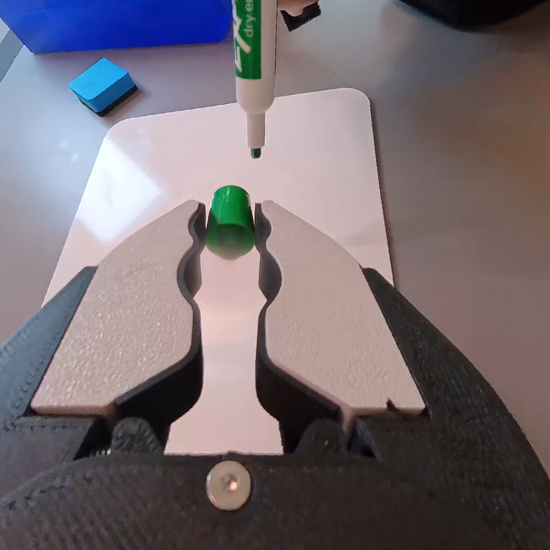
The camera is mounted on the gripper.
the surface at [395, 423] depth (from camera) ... 2.7 inches
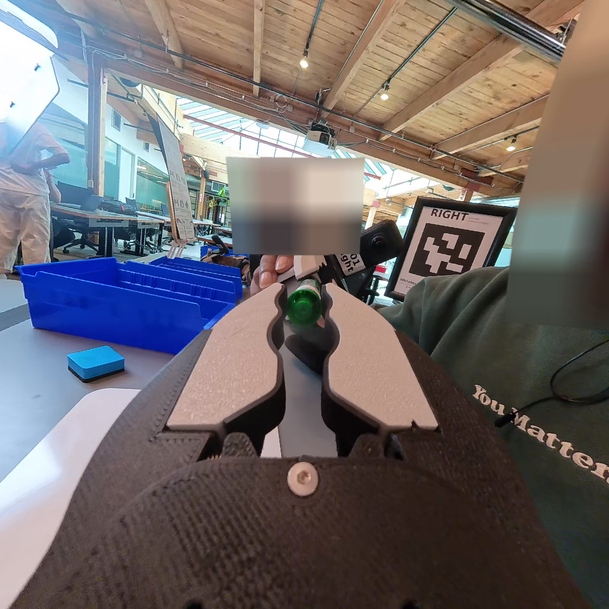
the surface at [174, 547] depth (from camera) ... 1.6 inches
